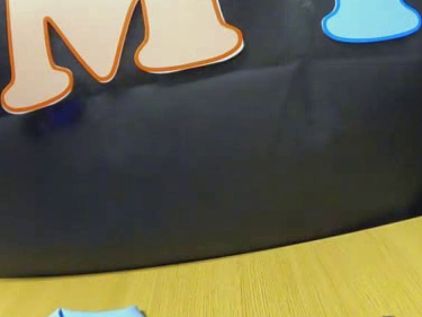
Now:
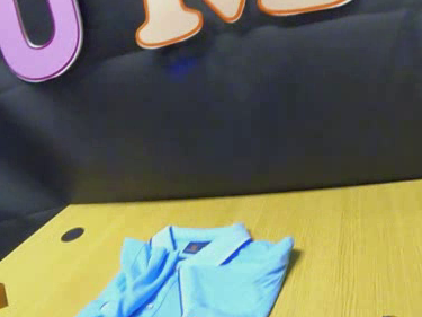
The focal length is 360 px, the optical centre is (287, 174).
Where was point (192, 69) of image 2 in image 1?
[64, 136]
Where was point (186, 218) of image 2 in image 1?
[75, 297]
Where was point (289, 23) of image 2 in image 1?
[170, 81]
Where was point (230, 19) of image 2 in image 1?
[103, 79]
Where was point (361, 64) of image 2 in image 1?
[247, 124]
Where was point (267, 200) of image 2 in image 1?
[158, 274]
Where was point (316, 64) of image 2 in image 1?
[198, 126]
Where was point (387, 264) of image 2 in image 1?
out of view
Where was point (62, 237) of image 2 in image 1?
out of view
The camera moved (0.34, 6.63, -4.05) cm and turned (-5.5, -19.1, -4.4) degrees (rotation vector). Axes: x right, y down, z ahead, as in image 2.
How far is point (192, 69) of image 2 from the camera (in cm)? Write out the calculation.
In image 1: (64, 136)
Lens distortion: too large to triangulate
Depth by eye ≈ 55.4 cm
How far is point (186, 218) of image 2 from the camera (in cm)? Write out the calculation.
In image 1: (75, 297)
Lens distortion: too large to triangulate
Depth by eye ≈ 61.6 cm
